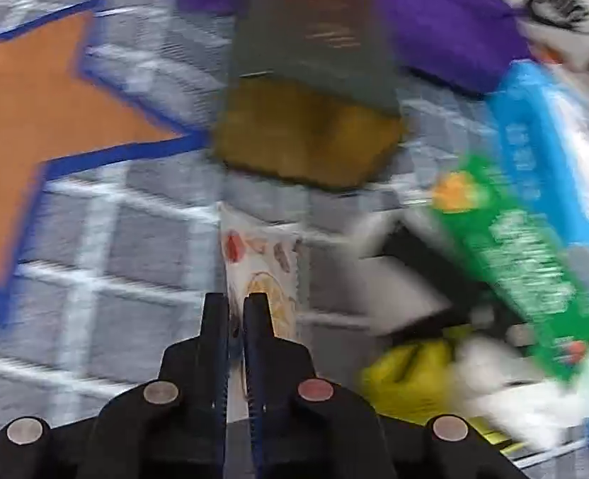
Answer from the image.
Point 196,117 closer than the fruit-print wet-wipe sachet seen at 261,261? No.
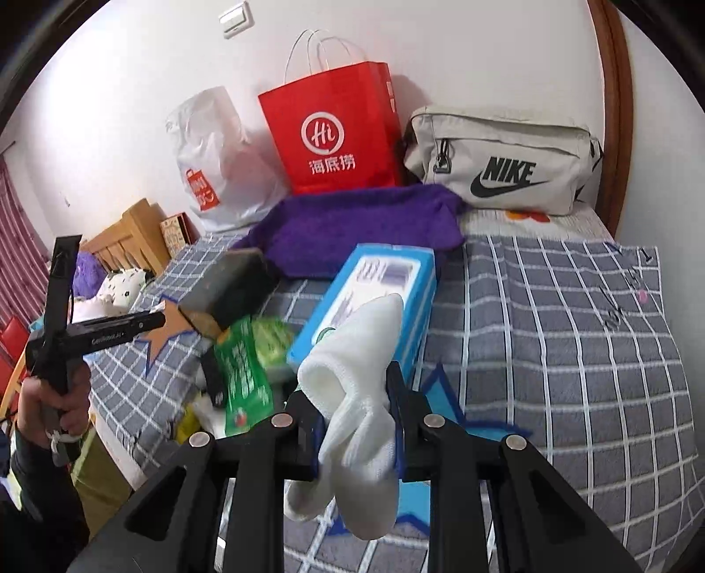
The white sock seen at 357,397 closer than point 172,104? Yes.
